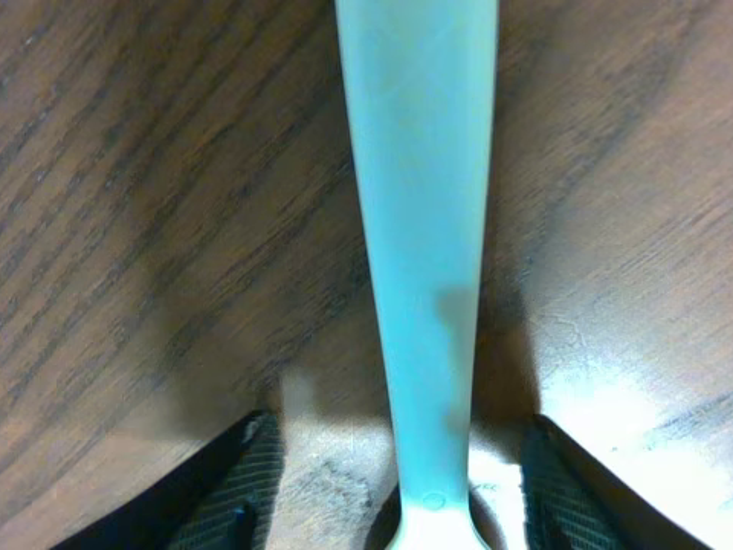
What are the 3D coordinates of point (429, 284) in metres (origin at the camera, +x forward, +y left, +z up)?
(0.076, -0.010, -0.002)

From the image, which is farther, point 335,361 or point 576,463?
point 335,361

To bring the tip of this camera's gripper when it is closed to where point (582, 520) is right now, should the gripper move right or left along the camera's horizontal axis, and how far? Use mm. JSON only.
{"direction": "right", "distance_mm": 23}

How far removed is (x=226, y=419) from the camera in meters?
0.099

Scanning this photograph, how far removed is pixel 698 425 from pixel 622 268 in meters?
0.037

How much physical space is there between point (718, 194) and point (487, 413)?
0.182 ft

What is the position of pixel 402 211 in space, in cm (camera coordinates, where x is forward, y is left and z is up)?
(7.2, -0.5, 0.9)

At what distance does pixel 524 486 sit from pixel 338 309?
49 mm

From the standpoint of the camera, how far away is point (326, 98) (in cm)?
7.8

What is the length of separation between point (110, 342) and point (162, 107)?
1.75 inches

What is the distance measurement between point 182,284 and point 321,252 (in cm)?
2.6

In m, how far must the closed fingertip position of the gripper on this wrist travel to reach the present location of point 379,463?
0.007

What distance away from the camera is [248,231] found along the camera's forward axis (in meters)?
0.086

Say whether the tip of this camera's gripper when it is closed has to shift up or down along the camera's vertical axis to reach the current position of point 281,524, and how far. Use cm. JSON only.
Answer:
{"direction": "down", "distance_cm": 1.9}

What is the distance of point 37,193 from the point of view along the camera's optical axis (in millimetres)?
86

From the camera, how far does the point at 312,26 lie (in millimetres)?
75

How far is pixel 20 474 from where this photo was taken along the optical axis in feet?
0.348

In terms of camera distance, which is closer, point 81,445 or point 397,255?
point 397,255

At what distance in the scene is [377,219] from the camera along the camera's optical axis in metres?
0.074

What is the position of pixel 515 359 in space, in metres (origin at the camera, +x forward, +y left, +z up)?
(0.090, -0.028, -0.016)

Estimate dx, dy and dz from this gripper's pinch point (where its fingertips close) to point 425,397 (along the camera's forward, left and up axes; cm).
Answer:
(-1.0, -0.5, 1.3)

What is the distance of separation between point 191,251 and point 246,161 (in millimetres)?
19

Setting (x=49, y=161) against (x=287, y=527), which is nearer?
(x=49, y=161)

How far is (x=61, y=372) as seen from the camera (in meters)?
0.097

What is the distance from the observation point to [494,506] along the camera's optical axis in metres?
0.101
